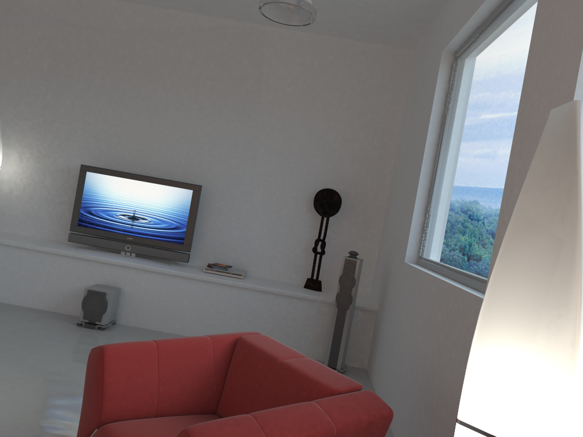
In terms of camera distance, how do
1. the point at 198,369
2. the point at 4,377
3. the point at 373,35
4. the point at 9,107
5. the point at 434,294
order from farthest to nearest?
the point at 9,107 > the point at 373,35 > the point at 4,377 > the point at 434,294 > the point at 198,369

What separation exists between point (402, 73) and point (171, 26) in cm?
269

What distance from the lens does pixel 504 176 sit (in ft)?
9.01

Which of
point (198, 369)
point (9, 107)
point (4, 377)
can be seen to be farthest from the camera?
point (9, 107)

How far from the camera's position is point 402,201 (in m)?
4.84

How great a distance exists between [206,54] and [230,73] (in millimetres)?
355

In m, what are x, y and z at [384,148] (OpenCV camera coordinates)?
(1.06, -0.79, 5.75)

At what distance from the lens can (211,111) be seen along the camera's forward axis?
579 centimetres

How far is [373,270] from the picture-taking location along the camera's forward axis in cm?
576

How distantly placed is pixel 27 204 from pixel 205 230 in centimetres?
209

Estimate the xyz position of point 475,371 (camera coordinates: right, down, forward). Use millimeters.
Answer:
(401, 334, 1103)

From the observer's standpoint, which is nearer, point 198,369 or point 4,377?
point 198,369

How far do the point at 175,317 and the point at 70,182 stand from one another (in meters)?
2.07

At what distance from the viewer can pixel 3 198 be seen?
5858 millimetres

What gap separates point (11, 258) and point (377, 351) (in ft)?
12.6

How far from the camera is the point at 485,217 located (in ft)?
9.59

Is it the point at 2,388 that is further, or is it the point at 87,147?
the point at 87,147

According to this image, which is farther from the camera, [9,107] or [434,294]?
[9,107]

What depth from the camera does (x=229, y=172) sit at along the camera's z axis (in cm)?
579

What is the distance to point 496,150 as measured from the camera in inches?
116

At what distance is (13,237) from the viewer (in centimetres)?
551

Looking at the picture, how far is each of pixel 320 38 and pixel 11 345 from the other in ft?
14.3

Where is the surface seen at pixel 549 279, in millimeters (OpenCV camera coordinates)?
(525, 124, 1027)
